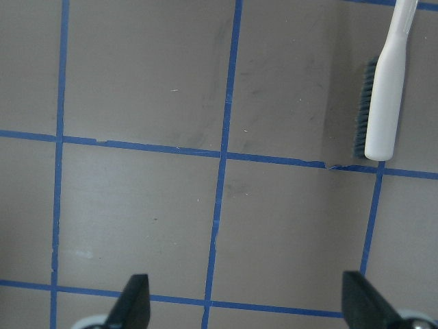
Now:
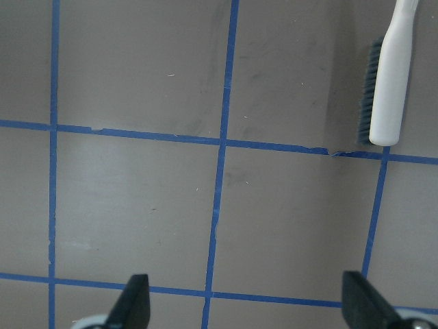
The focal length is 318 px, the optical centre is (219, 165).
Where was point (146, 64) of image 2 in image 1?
[150, 79]
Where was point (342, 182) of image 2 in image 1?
[339, 195]
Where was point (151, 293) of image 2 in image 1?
[151, 301]
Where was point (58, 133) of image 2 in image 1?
[64, 144]
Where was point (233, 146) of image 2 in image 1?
[233, 158]
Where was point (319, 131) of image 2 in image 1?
[316, 145]
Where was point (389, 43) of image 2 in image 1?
[383, 63]
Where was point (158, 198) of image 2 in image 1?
[160, 208]
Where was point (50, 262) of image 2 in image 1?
[52, 270]
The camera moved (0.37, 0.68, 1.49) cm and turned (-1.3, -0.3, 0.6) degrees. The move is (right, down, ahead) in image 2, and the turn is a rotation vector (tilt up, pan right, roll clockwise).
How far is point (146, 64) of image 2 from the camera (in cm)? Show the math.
In image 1: (150, 79)
Lens distortion: small
With the camera's turn undone = (150, 79) rotated by (1.3, 0.3, -0.6) degrees = (150, 72)
Disparity in y = 72 - 64 = 8 px, too small to triangulate
Depth by eye: about 44.3 cm
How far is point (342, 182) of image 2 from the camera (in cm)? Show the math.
In image 1: (339, 195)
Lens distortion: small
With the camera's turn undone = (339, 195) rotated by (1.3, 0.3, -0.6) degrees = (341, 187)
Disparity in y = 187 - 182 = 5 px, too small to triangulate
Depth by eye: about 46.9 cm
